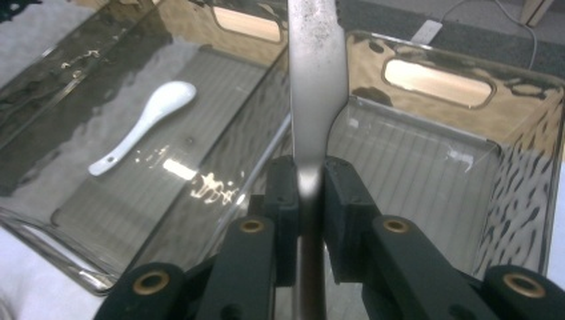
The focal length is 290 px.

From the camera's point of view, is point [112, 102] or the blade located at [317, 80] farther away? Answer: point [112, 102]
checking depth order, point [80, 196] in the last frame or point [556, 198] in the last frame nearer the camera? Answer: point [556, 198] in the last frame
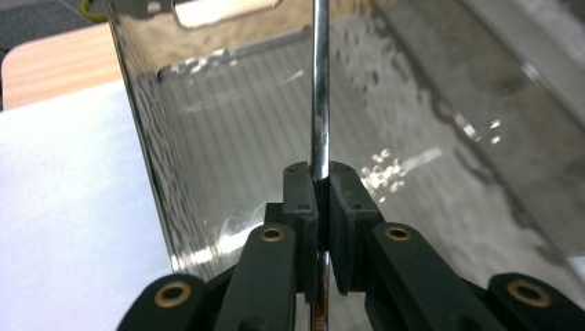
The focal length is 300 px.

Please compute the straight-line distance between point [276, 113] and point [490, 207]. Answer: 17.1 centimetres
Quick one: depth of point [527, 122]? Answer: 17.5 centimetres
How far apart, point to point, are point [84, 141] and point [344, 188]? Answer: 21.5 centimetres
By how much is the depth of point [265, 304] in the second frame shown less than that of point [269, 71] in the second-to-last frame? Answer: 17.2 centimetres
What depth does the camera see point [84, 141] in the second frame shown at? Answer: 22.1 centimetres
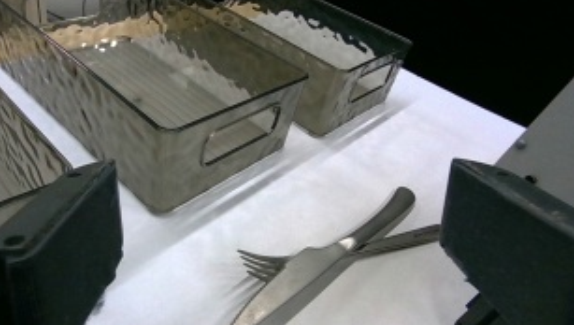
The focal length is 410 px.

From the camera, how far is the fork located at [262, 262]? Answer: 27.0 centimetres
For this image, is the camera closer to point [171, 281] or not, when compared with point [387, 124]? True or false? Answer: true
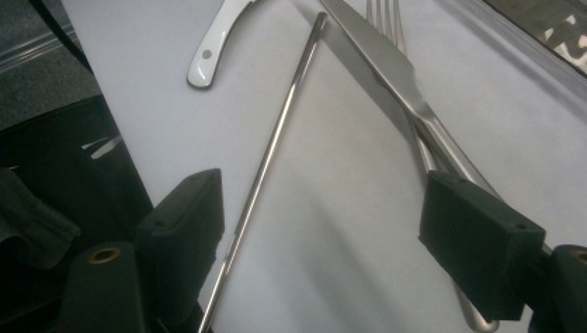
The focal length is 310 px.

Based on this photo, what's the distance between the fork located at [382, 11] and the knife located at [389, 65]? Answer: 6.0 centimetres
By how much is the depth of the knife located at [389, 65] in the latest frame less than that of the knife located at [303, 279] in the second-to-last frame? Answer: 7.9 centimetres
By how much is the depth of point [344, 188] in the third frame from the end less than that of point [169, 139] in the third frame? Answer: 14.3 centimetres
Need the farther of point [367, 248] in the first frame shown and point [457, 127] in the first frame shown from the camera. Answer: point [457, 127] in the first frame shown
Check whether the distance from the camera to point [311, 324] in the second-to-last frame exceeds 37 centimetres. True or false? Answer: false
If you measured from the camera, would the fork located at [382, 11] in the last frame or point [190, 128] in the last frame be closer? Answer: point [190, 128] in the last frame
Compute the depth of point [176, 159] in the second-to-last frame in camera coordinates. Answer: 25.2 centimetres
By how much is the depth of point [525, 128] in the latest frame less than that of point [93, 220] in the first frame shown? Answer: 8.6 centimetres
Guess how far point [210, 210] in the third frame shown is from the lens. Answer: 29.6 centimetres
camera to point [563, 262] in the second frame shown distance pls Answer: 19.8 centimetres
